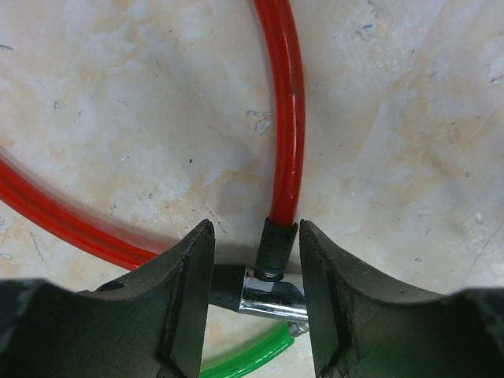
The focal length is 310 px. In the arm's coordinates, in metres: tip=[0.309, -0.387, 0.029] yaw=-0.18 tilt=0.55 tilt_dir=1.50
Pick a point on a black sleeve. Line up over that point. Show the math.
Black sleeve: at (278, 240)
Where the gripper would land: (259, 219)
Offset right in the image ≈ 0.010 m
Offset up in the image ≈ -0.005 m
Image right, in the arm's axes = (cos(yaw), sin(yaw)) = (cos(-0.18), sin(-0.18)) = (0.984, -0.179)
Image up, in the arm's axes = (-sin(yaw), cos(yaw)) = (0.179, 0.984)
Move = offset right · image right + offset up · image up = 0.010 · (0.984, -0.179) + (-0.005) · (0.179, 0.984) = (0.009, -0.007) m
New position = tip + move = (0.309, -0.387) + (0.009, -0.007) = (0.318, -0.394) m
Length of the move = √(0.009² + (-0.007)²) = 0.011 m
Lined up before the move (within 0.02 m)? 0.011 < 0.02, so yes
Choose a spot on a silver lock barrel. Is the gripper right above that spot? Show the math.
Silver lock barrel: at (272, 295)
Where the gripper would land: (259, 219)
Offset right in the image ≈ 0.008 m
Offset up in the image ≈ -0.033 m
Image right, in the arm's axes = (cos(yaw), sin(yaw)) = (cos(-0.18), sin(-0.18)) = (0.984, -0.179)
Image up, in the arm's axes = (-sin(yaw), cos(yaw)) = (0.179, 0.984)
Move = offset right · image right + offset up · image up = 0.008 · (0.984, -0.179) + (-0.033) · (0.179, 0.984) = (0.002, -0.034) m
New position = tip + move = (0.309, -0.387) + (0.002, -0.034) = (0.311, -0.421) m
Length of the move = √(0.002² + (-0.034)²) = 0.034 m
Lined up (within 0.02 m)? 0.034 ≥ 0.02, so no
